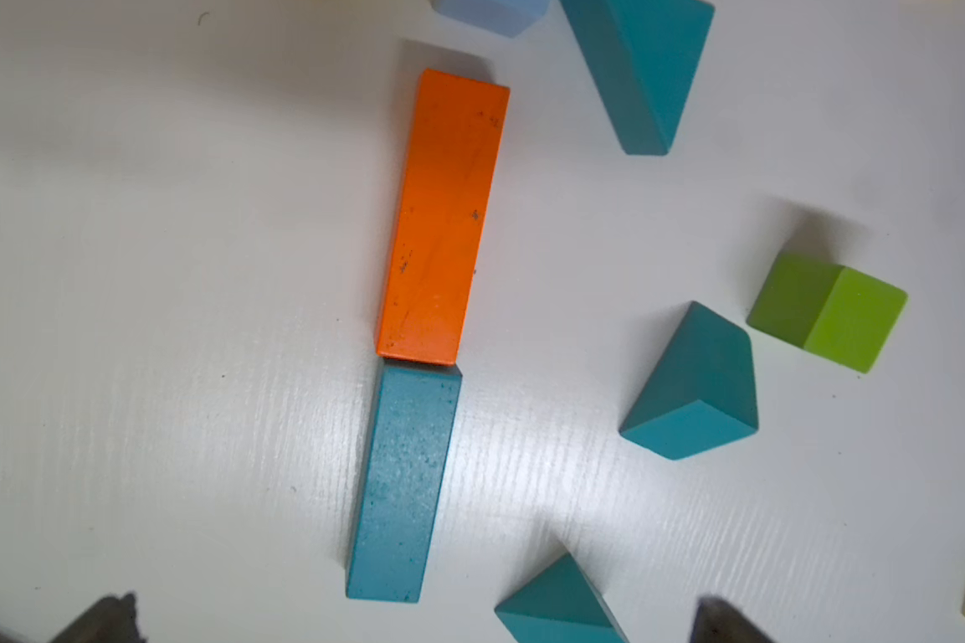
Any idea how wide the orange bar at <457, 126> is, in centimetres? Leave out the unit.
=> 3
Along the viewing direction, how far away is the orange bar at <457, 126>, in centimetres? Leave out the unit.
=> 18
